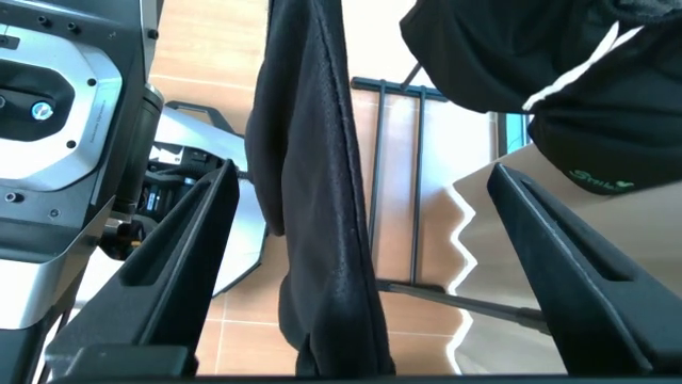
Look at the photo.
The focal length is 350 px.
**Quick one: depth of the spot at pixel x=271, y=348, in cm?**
112 cm

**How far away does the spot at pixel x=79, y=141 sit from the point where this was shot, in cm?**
31 cm

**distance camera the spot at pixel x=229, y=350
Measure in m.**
1.10 m

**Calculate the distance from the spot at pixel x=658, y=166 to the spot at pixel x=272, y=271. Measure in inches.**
40 in

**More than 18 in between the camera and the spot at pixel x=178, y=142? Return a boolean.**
True

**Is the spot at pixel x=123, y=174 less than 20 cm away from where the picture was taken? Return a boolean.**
False

